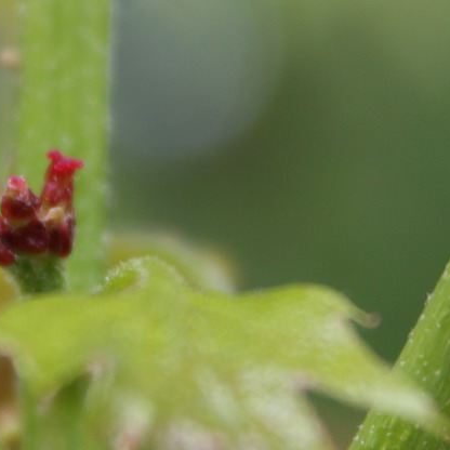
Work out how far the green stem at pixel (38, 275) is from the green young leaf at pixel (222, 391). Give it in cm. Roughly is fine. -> 1 centimeter.
